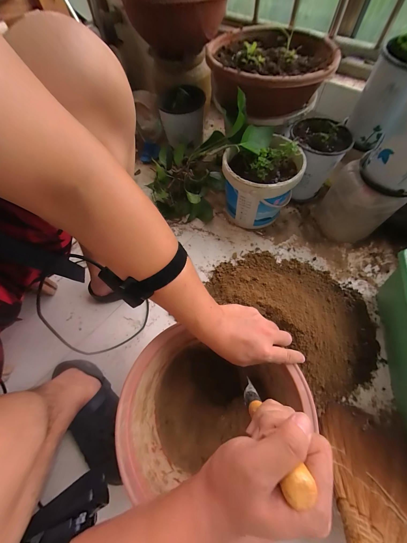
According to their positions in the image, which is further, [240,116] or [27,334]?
[27,334]

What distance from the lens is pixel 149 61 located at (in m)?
0.71

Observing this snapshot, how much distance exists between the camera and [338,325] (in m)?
0.46

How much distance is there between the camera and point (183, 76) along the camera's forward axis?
0.73 m

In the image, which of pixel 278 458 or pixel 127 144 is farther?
pixel 127 144

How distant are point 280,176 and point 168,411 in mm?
625

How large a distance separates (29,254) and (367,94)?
790mm

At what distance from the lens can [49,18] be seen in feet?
0.69

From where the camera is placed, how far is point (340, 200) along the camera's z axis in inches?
23.29

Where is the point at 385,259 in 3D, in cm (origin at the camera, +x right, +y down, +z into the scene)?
(51.2, -3.4, 58.9)

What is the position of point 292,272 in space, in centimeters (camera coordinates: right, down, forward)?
(23.8, 0.3, 56.0)

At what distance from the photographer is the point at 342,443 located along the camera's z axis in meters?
0.38

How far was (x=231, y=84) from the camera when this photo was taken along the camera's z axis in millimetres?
521

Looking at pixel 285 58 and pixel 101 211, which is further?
pixel 285 58

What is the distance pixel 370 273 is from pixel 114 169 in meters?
0.67

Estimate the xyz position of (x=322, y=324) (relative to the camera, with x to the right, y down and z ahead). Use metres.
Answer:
(0.247, 0.111, 0.432)

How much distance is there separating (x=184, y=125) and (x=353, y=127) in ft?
1.62

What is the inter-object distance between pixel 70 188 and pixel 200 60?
2.578 feet

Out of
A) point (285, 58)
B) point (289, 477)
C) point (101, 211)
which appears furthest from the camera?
point (285, 58)

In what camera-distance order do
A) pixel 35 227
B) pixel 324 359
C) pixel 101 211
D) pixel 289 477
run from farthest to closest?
pixel 324 359, pixel 35 227, pixel 101 211, pixel 289 477

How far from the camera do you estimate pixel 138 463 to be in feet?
0.93

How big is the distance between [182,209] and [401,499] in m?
0.77

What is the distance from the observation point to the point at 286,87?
0.48 m
